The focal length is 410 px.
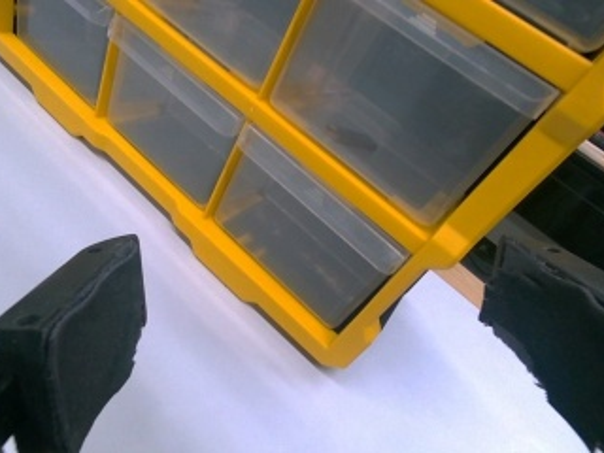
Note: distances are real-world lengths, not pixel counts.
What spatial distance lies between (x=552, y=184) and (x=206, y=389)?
5.093 feet

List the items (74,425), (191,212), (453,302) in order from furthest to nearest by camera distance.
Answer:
1. (453,302)
2. (191,212)
3. (74,425)

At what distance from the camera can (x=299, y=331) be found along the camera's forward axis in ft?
0.86

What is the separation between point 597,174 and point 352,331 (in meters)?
0.98

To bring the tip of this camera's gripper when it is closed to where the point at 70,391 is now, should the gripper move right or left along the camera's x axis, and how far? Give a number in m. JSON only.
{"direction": "left", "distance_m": 0.040}

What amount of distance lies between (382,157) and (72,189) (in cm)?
21.2

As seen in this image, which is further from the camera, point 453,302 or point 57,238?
point 453,302

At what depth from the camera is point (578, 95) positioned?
0.505ft

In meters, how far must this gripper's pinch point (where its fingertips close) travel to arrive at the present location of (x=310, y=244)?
0.14

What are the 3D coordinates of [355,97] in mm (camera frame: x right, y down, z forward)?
(26, -64, 204)

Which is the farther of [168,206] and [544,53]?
[168,206]

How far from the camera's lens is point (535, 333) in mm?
83

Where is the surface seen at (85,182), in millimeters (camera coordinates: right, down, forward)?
(-156, -32, 288)

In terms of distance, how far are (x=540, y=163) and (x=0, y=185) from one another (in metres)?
0.30

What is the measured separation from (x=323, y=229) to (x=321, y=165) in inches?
1.51

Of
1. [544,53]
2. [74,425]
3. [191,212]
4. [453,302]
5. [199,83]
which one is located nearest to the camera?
[74,425]

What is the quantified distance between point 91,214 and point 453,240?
22.7 centimetres

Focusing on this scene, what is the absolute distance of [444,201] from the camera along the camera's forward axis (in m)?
0.20

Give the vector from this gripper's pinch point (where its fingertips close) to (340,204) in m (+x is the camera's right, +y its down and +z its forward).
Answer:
(0.017, -0.018, 0.109)

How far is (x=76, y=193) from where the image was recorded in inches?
10.90

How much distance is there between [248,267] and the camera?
0.27m

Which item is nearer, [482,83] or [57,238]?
[482,83]

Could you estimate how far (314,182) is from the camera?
0.23 metres

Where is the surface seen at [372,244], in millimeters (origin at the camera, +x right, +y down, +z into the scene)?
(37, 9, 217)

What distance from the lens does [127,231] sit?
10.82 inches

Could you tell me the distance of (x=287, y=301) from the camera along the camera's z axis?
10.46 inches

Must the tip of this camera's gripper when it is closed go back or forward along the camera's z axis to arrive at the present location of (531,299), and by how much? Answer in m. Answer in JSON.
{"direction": "back", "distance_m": 0.028}
